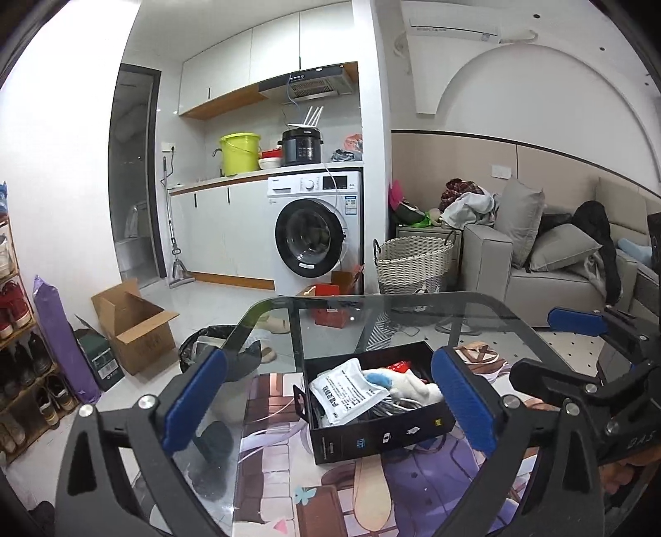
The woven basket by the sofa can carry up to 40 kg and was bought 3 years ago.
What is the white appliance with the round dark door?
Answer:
A washing machine
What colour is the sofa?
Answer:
Grey
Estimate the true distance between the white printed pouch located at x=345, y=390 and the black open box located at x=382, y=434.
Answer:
6.5 centimeters
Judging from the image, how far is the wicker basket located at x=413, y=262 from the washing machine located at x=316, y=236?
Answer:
66.2 centimeters
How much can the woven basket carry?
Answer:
Up to 40 kg
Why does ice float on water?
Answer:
Ice floats because it is less dense than liquid water.
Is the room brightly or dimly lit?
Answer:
Brightly lit
